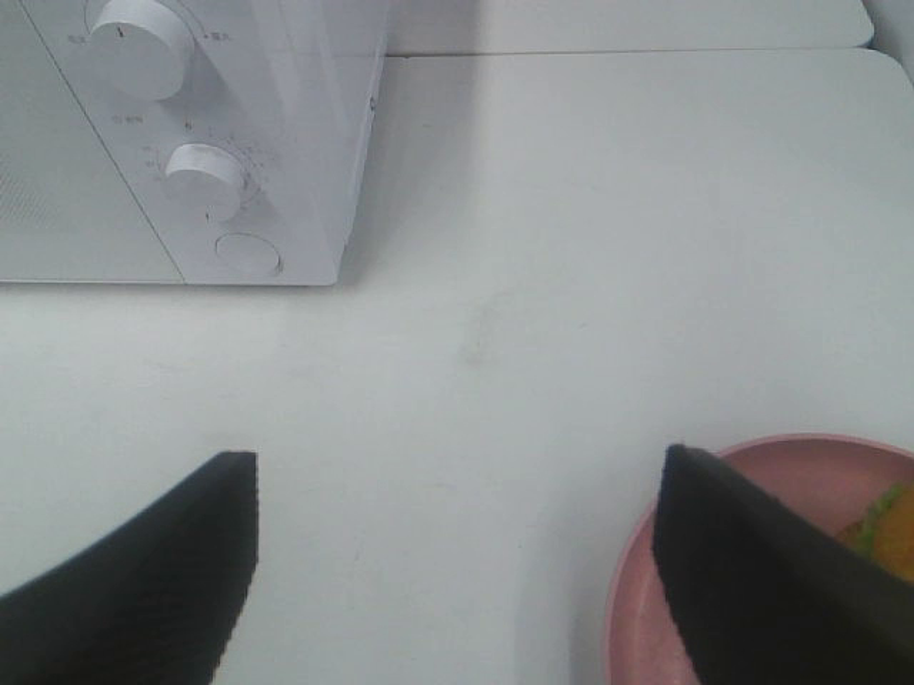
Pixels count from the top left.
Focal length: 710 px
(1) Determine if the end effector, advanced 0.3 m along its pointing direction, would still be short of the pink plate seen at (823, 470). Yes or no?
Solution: no
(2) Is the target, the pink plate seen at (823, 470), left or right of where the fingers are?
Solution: right
